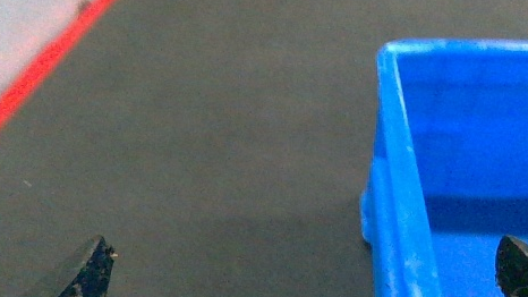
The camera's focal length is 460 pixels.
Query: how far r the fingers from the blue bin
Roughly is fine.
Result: approx 324 mm
